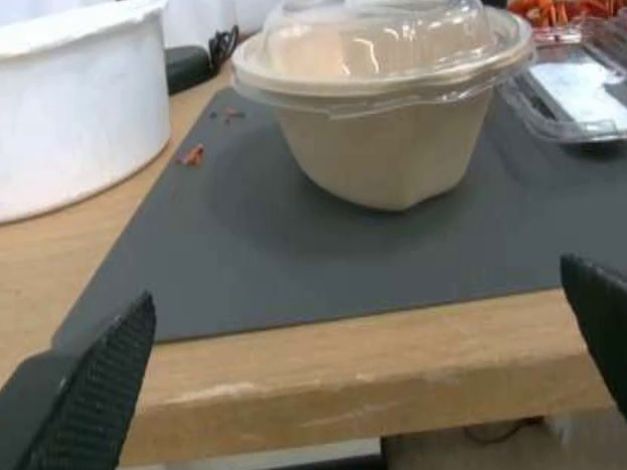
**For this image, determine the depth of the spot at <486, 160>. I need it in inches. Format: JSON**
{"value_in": 12.1}

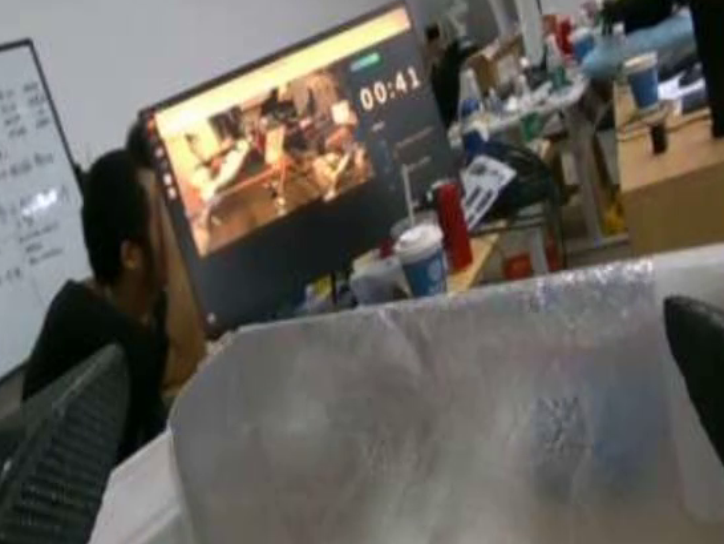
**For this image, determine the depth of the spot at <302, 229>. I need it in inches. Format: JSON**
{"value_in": 52.8}

